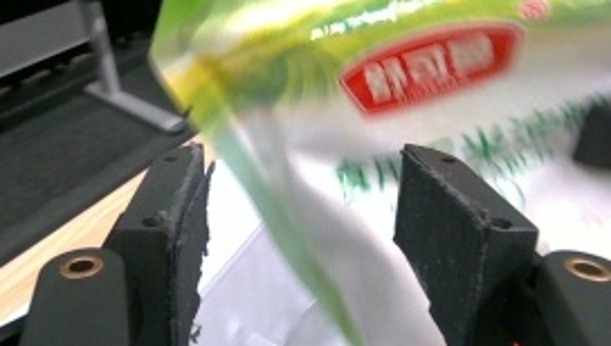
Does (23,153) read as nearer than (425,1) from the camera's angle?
No

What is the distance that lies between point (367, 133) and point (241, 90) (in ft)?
0.135

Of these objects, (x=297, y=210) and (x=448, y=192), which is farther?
(x=297, y=210)

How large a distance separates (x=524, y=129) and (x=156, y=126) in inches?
63.29

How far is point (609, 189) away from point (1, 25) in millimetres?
1699

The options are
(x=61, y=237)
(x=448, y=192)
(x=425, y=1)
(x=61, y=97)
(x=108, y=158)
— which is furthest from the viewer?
(x=61, y=97)

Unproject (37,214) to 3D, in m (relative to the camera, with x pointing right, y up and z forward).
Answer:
(-0.752, -0.117, 1.304)

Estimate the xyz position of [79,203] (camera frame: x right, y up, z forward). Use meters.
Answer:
(-0.645, -0.087, 1.342)

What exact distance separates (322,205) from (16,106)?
192.3 cm

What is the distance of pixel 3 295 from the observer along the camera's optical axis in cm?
31.9

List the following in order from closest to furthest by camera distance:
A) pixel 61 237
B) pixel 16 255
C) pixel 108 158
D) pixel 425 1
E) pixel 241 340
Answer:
pixel 425 1 < pixel 241 340 < pixel 61 237 < pixel 16 255 < pixel 108 158

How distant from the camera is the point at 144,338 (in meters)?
0.074

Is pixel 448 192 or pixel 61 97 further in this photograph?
pixel 61 97

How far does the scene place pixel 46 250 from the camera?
1.164ft

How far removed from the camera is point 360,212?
0.152 metres

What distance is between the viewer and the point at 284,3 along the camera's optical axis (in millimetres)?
144

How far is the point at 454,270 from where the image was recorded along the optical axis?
84 mm

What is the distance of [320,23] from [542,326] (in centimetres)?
10.0

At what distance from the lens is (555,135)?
14.9 centimetres

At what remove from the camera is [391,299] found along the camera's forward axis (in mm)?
156

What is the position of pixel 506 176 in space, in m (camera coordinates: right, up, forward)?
(0.060, -0.001, 0.152)

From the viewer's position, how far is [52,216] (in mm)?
1297

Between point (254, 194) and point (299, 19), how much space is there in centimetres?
5.8
